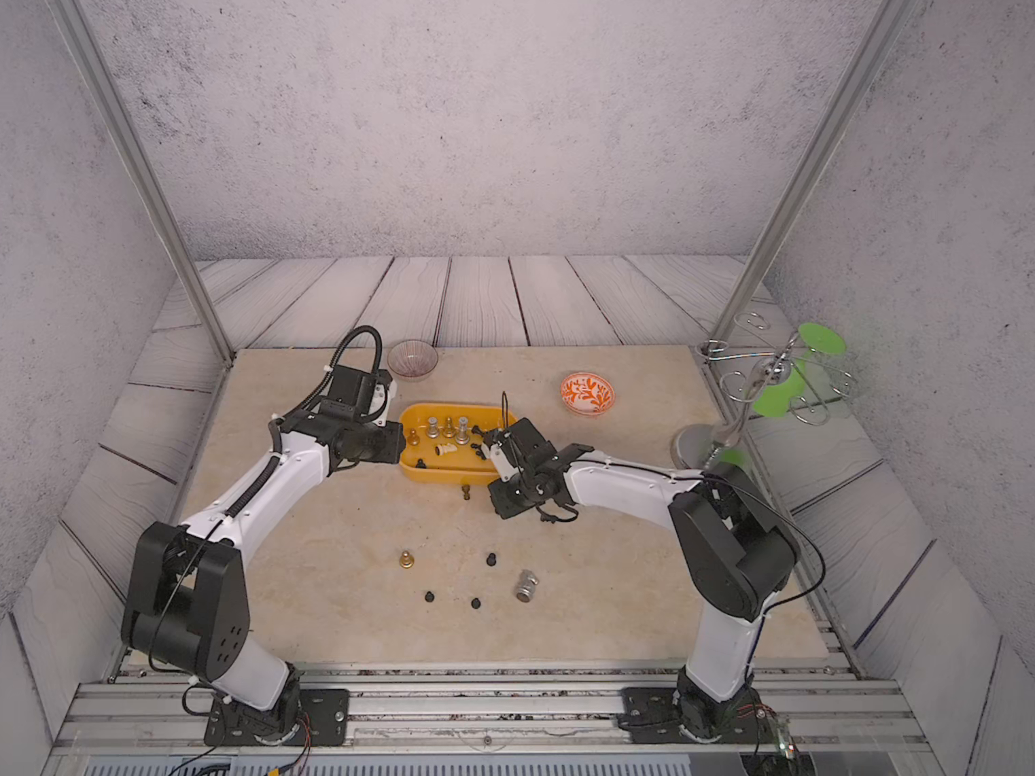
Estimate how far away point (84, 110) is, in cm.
79.6
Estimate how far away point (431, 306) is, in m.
1.182
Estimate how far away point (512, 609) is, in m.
0.852
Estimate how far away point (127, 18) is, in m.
0.760
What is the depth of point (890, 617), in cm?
78.4
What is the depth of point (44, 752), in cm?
71.4
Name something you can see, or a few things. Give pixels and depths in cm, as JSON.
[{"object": "orange patterned bowl", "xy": [587, 393], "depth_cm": 112.5}, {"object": "metal cup tree stand", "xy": [793, 375], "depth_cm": 80.7}, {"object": "silver rook chess piece", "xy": [527, 582], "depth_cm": 86.7}, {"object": "striped glass bowl", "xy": [410, 359], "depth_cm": 118.5}]
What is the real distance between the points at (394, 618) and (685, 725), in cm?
44.8
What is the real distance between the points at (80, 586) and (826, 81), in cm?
141.0
